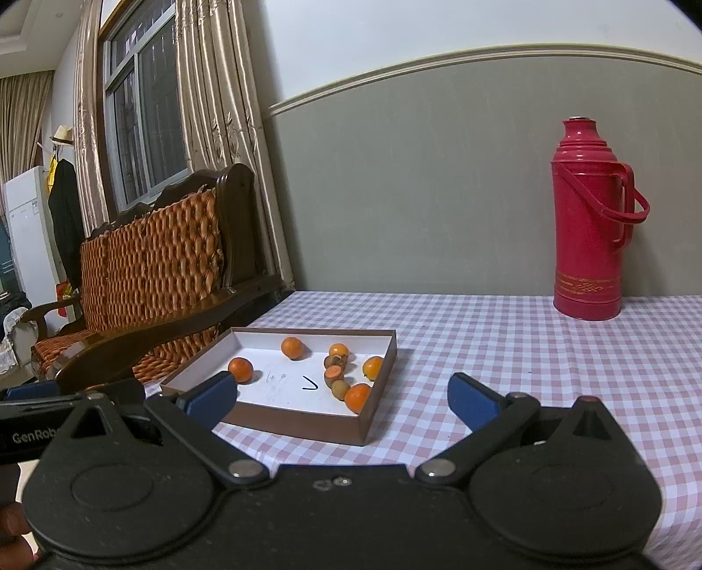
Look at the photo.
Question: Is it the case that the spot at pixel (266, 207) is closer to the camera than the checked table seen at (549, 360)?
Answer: No

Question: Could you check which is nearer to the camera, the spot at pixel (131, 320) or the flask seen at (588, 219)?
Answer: The flask seen at (588, 219)

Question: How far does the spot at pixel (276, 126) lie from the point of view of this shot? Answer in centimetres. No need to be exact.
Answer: 84 cm

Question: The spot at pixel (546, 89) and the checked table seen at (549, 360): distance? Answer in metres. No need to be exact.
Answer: 0.55 m

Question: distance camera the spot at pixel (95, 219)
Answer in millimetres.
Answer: 1544 mm

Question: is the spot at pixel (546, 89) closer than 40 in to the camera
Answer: Yes

